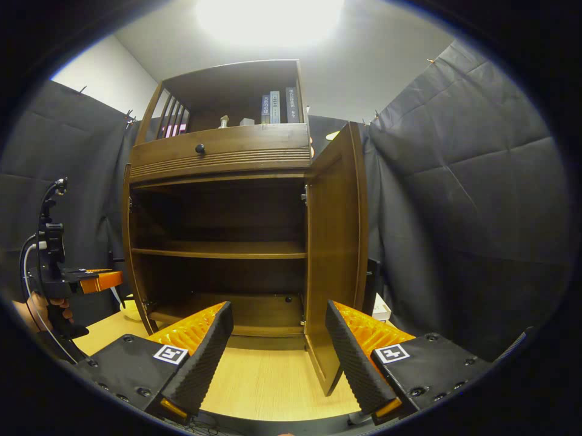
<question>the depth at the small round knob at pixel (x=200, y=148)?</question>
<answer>43.1cm</answer>
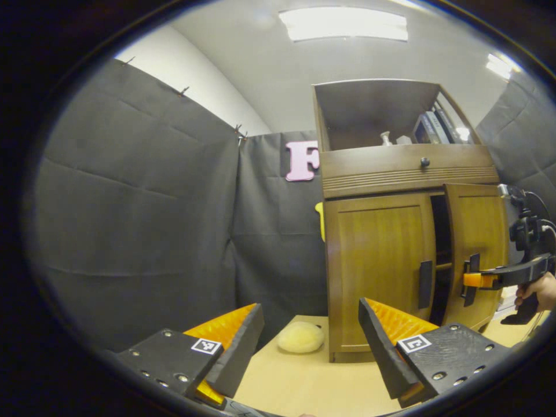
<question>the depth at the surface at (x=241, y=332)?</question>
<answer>8.3cm</answer>
